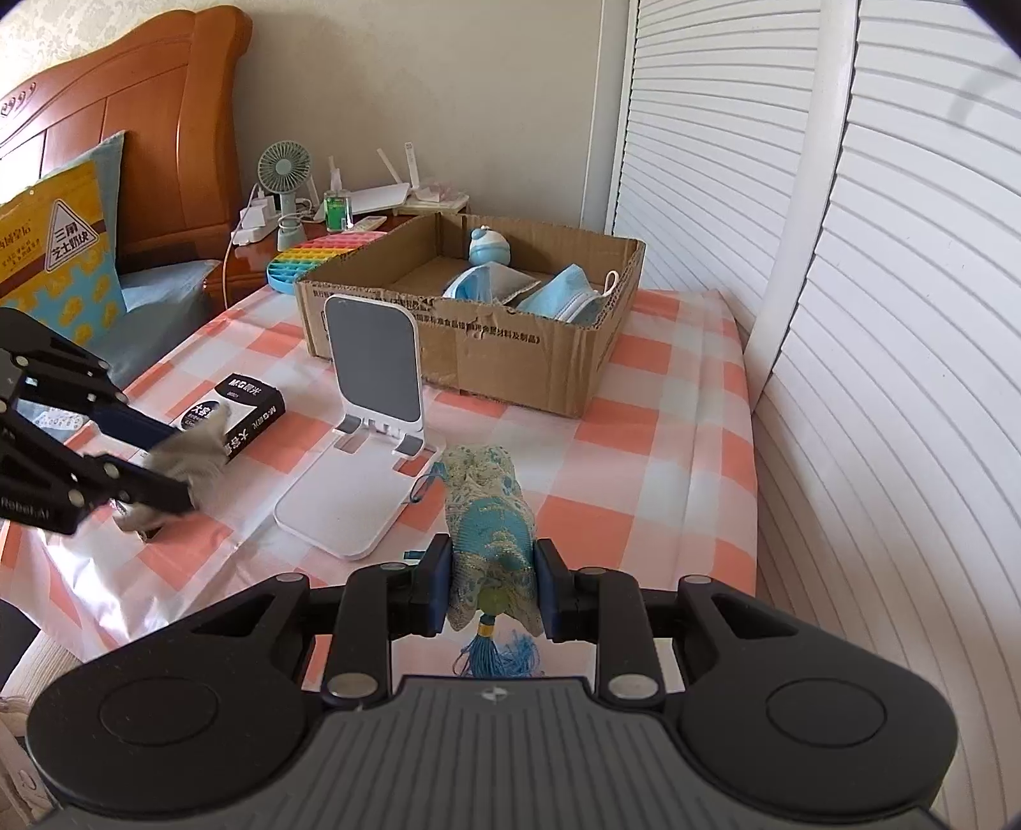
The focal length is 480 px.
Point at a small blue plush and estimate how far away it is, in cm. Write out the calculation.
Position in the image: (491, 246)
Edges: (469, 245), (508, 245)
Apparent size = 508 - 469 = 39 px
Actual size ~ 4.2 cm
Distance = focal length * actual size / apparent size = 480 * 4.2 / 39 = 51.7 cm
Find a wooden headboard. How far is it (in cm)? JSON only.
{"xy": [186, 142], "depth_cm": 69.7}
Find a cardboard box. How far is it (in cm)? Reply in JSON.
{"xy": [498, 352], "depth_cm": 32.8}
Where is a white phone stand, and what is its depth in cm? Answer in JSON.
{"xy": [345, 502], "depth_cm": 27.9}
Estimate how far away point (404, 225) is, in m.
0.48
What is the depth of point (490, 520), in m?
0.13
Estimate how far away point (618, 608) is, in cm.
7.9
